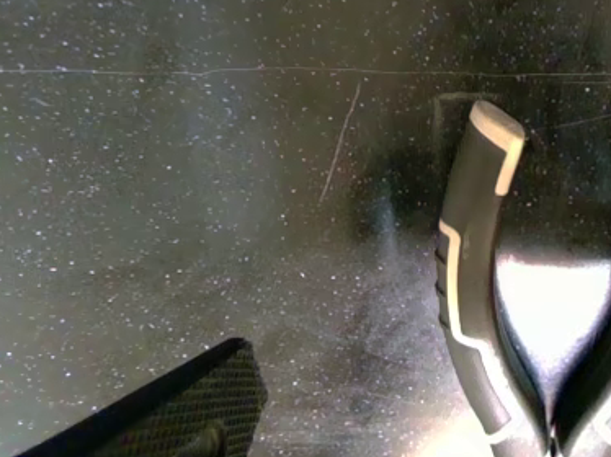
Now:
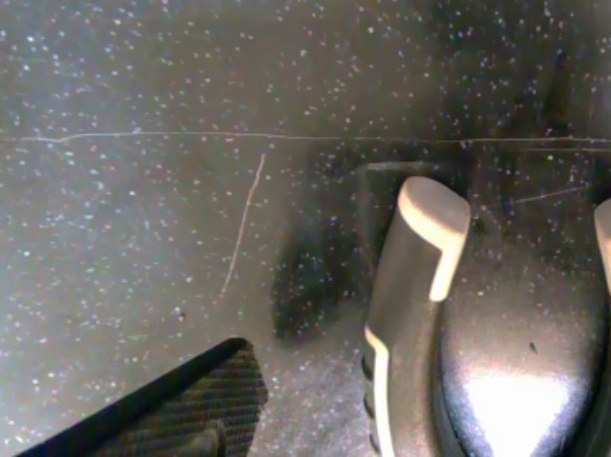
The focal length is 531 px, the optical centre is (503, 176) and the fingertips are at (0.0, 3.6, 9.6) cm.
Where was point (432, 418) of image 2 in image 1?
[491, 297]
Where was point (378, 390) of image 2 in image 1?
[450, 272]
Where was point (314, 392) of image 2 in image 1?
[389, 289]
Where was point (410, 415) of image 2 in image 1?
[476, 291]
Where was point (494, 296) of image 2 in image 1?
[539, 207]
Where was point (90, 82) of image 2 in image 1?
[228, 27]
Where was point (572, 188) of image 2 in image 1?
[604, 115]
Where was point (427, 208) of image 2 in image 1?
[494, 119]
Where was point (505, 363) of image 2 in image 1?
[548, 263]
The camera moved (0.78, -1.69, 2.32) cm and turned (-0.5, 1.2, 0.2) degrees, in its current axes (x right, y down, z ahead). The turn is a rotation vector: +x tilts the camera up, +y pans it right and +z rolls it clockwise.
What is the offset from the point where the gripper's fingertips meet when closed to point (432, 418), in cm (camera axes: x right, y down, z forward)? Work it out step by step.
In image 1: (491, 297)
Lens distortion: small
With the camera's turn undone = (491, 297) rotated by (0.5, -1.2, -0.2) degrees = (480, 292)
Disparity in y = 292 − 418 = -126 px
Pixels from centre = 292 − 176 = 116 px
Depth = (focal length × move down − pixels from centre × move ahead) ÷ disparity = (531 × (-1.69) − 116 × 2.32) ÷ (-126) = (-897.39 − 269.12) ÷ (-126) = -1166.51 ÷ (-126) = 9.3 cm
Right of the camera = (x − centre x) × depth ÷ focal length = (432 − 503) × 9.3 ÷ 531 = -1.2 cm
Down from the camera = (y − centre y) × depth ÷ focal length = (418 − 176) × 9.3 ÷ 531 = 4.2 cm
Offset = (right, down, depth) − fingertips = (-1.2, 4.2, 9.3) − (0.0, 3.6, 9.6) = (-1.2, 0.6, -0.3) cm
Between the fingers? yes
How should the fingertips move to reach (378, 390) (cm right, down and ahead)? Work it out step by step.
In image 1: (450, 272)
Lens distortion: small
With the camera's turn undone = (450, 272) rotated by (0.5, -1.2, -0.2) degrees = (439, 268)
Disparity in y = 268 − 390 = -122 px
Pixels from centre = 268 − 176 = 92 px
Depth = (focal length × move down − pixels from centre × move ahead) ÷ disparity = (531 × (-1.69) − 92 × 2.32) ÷ (-122) = (-897.39 − 213.44) ÷ (-122) = -1110.83 ÷ (-122) = 9.1 cm
Right of the camera = (x − centre x) × depth ÷ focal length = (378 − 503) × 9.1 ÷ 531 = -2.1 cm
Down from the camera = (y − centre y) × depth ÷ focal length = (390 − 176) × 9.1 ÷ 531 = 3.7 cm
Offset = (right, down, depth) − fingertips = (-2.1, 3.7, 9.1) − (0.0, 3.6, 9.6) = (-2.1, 0.1, -0.5) cm
Between the fingers? maybe
